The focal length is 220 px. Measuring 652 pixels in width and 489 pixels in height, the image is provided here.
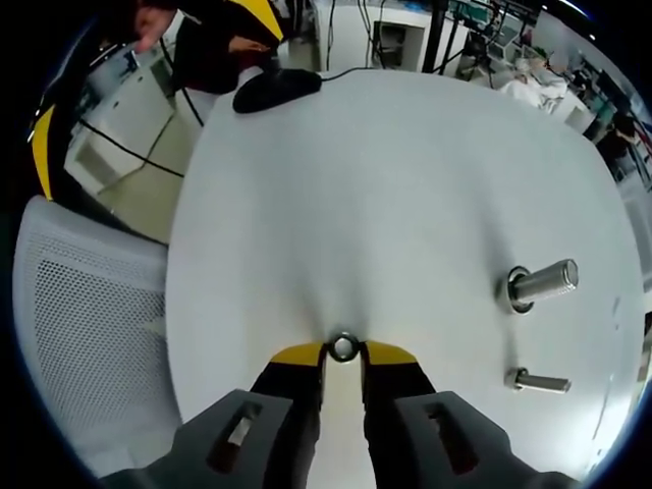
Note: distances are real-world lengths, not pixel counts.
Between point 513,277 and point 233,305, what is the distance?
193 millimetres

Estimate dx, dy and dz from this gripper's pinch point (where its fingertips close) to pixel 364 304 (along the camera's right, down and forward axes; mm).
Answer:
(15, -28, 3)

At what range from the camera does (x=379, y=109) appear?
19.1cm

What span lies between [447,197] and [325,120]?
13.4cm

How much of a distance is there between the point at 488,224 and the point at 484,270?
4.0 centimetres

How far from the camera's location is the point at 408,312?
125mm

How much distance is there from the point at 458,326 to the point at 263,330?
0.127m

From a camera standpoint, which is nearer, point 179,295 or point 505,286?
point 505,286

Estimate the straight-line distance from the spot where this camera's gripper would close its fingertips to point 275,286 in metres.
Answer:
0.056

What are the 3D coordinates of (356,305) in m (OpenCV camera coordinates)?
(0.014, 0.034, 0.128)

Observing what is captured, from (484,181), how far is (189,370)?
290 millimetres

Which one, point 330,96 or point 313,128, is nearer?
point 313,128

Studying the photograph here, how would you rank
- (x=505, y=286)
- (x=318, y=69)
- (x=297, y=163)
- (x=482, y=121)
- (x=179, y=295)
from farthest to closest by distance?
(x=318, y=69) > (x=482, y=121) > (x=297, y=163) > (x=179, y=295) > (x=505, y=286)

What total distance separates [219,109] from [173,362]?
0.290 m

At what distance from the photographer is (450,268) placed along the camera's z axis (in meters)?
0.133

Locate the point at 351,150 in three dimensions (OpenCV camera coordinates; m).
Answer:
(0.016, -0.084, 0.170)

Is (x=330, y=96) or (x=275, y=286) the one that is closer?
(x=275, y=286)

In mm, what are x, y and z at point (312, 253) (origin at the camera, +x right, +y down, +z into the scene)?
(-14, 3, 141)

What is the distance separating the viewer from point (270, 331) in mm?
125

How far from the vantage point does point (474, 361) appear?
10.9 centimetres

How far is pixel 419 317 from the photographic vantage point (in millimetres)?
123

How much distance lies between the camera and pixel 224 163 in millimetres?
175

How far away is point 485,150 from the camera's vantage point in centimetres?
17.2

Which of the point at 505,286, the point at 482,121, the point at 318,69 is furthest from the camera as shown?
the point at 318,69

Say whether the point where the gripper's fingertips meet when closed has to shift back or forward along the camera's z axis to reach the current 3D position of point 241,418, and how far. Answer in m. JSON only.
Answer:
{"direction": "back", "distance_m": 0.079}

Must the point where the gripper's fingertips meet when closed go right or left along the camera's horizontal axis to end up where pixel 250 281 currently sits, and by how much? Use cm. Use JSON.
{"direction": "left", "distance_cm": 6.0}

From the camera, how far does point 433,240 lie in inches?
5.51
